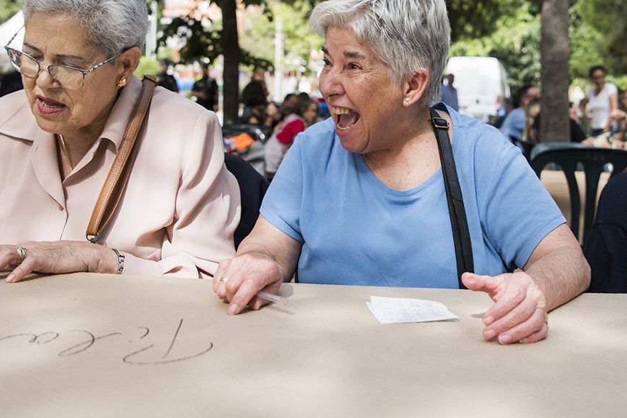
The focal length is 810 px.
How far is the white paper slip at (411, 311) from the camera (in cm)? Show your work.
Edges: (370, 310), (457, 315)
Real size ≈ 17.4 cm
Apparent size = sqrt((457 - 370)^2 + (315 - 310)^2) = 87 px
Distance from the camera = focal length * real size / apparent size = 810 * 17.4 / 87 = 162.0 cm
